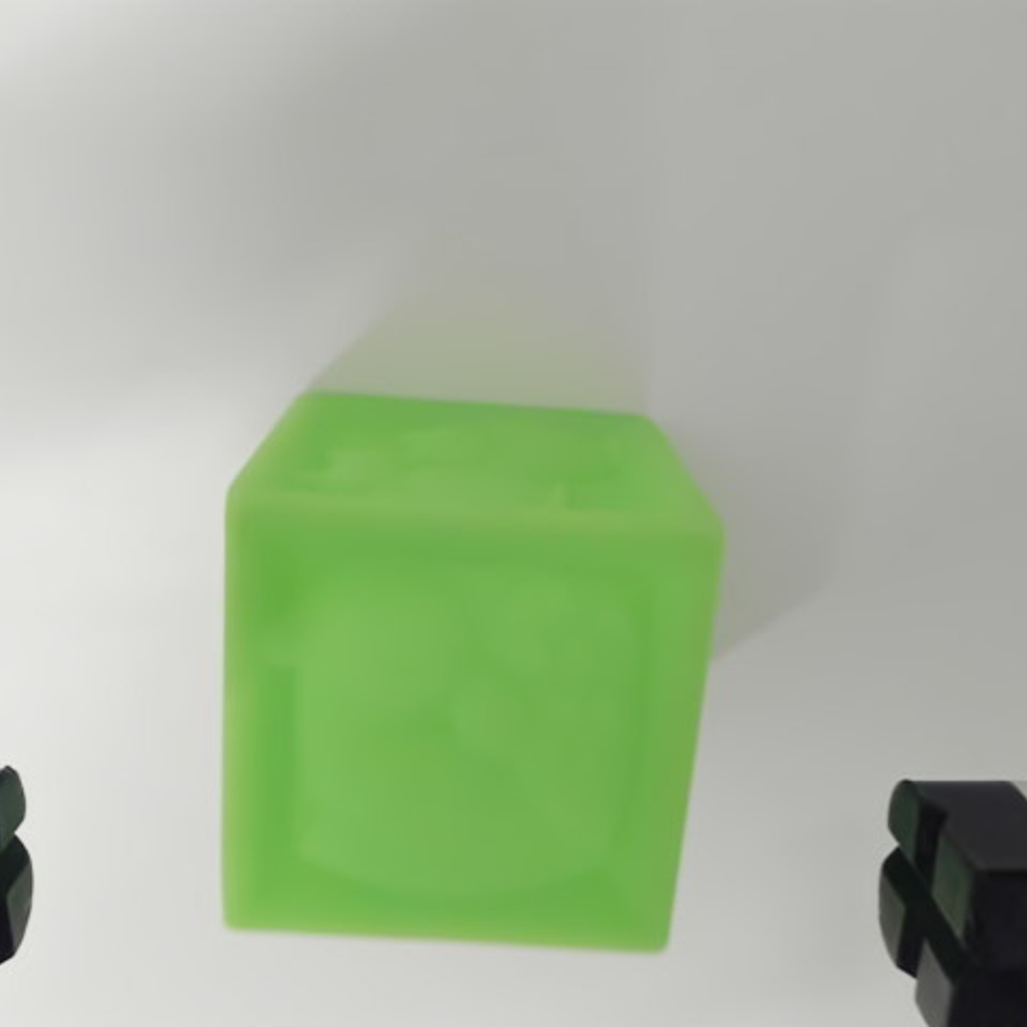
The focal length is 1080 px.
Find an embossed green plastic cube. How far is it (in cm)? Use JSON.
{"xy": [473, 583], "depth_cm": 11.7}
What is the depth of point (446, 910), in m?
0.13
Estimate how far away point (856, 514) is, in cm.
16.8
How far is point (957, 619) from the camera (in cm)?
17.3
